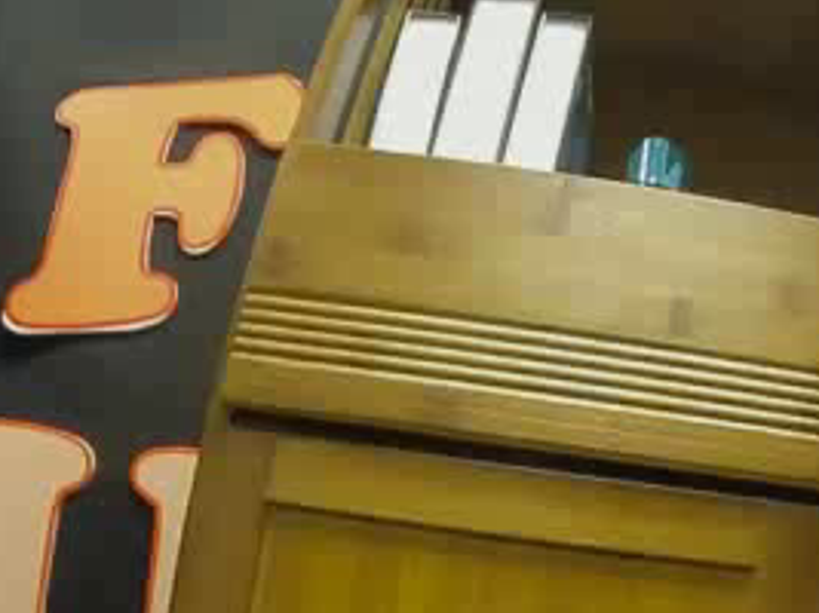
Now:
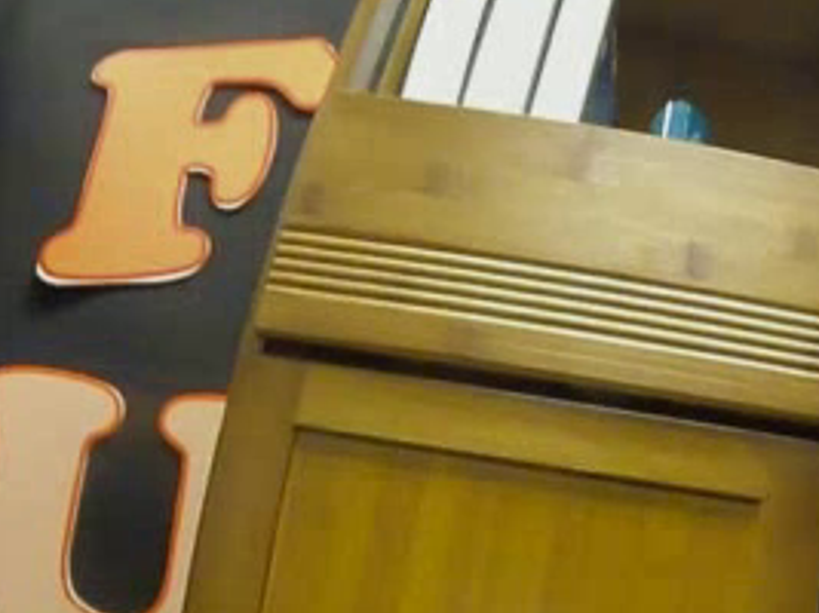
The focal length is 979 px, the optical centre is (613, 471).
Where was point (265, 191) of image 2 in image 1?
[234, 234]
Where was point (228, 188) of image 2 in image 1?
[196, 232]
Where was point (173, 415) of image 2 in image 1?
[144, 468]
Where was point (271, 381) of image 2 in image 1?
[244, 452]
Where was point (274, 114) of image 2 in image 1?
[241, 154]
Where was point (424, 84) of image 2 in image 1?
[393, 132]
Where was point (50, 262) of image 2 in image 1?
[16, 309]
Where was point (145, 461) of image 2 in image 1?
[118, 515]
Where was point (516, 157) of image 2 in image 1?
[492, 211]
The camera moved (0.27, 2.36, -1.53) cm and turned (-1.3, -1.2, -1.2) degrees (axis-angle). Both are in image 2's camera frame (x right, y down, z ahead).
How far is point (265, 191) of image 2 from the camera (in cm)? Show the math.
In image 1: (234, 234)
Lens distortion: too large to triangulate
Estimated depth: about 85.5 cm
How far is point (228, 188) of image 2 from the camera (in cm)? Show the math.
In image 1: (196, 232)
Lens distortion: too large to triangulate
Estimated depth: about 85.4 cm
